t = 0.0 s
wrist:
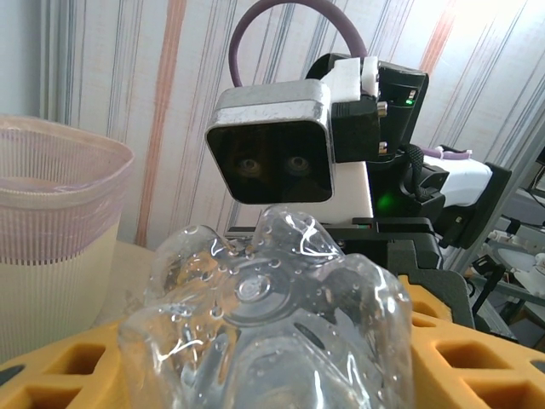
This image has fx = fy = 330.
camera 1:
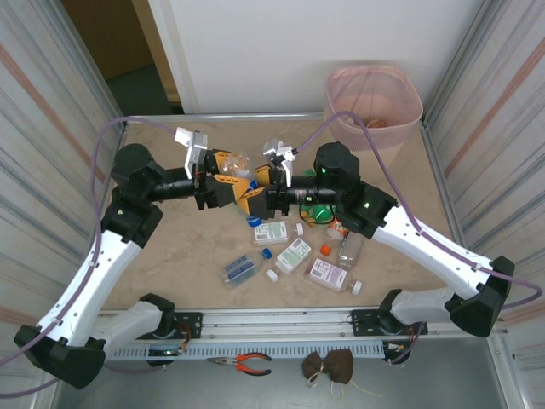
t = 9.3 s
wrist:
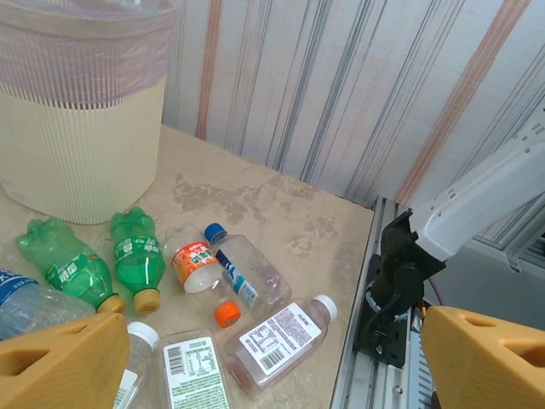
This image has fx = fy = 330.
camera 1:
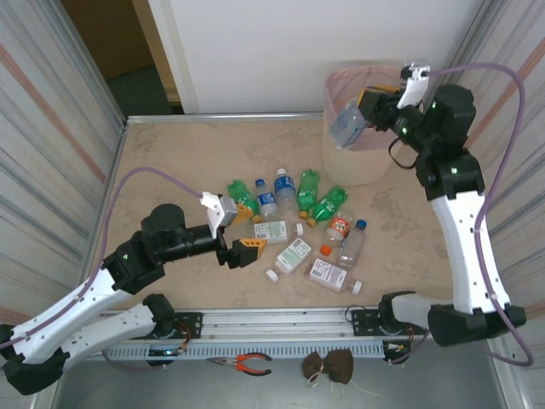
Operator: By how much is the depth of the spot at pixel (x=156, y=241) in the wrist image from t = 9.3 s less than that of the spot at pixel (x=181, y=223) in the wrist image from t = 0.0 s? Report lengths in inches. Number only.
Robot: 15.8
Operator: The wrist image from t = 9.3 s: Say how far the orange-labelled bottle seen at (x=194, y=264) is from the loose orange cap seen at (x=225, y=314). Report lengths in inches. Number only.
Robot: 3.0
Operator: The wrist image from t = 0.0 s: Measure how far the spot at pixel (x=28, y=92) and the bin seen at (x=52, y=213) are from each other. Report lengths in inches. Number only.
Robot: 23.3
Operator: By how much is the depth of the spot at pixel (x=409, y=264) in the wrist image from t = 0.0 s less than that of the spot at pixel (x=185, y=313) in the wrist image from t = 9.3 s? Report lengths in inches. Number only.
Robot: 12.3
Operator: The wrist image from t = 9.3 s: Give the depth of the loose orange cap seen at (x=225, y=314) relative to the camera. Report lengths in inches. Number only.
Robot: 15.8
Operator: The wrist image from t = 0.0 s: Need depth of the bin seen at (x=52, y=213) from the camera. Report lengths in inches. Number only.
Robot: 14.6
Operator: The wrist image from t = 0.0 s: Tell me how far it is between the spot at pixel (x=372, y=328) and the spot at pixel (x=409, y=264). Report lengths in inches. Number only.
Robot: 2.6
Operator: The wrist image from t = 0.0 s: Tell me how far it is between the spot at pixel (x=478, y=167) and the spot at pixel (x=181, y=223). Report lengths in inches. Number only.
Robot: 26.5
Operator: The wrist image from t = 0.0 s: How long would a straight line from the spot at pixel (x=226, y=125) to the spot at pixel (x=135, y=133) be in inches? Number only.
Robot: 29.6
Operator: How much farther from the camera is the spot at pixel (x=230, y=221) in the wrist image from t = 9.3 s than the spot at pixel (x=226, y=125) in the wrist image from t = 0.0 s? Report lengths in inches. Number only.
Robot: 18.8
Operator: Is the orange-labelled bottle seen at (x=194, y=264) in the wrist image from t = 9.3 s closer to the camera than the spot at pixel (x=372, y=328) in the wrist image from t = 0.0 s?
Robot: No.
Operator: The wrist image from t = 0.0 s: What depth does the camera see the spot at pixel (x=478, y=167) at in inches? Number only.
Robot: 15.5
